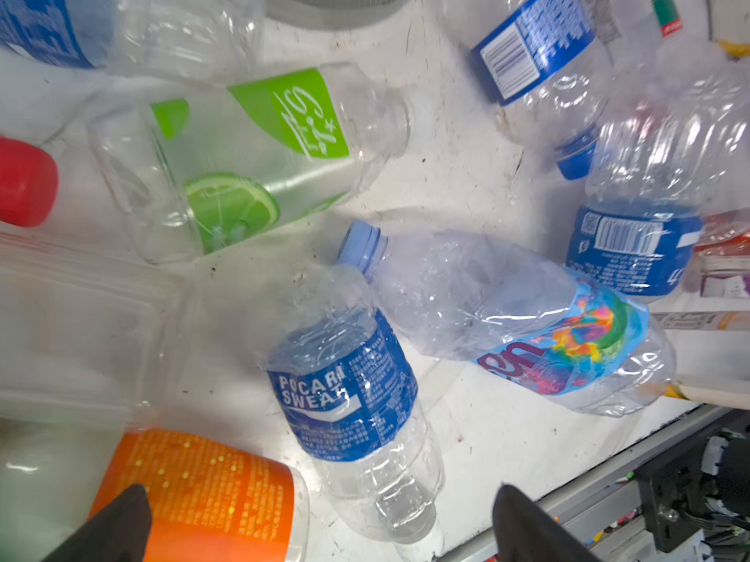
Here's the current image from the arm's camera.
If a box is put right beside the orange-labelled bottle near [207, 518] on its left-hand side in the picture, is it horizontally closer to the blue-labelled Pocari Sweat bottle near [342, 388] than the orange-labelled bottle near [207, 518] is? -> No
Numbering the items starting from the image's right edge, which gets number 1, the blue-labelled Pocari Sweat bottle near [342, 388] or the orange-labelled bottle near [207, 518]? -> The blue-labelled Pocari Sweat bottle
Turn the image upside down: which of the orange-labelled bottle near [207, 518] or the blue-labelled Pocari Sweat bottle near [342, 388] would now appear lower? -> The blue-labelled Pocari Sweat bottle
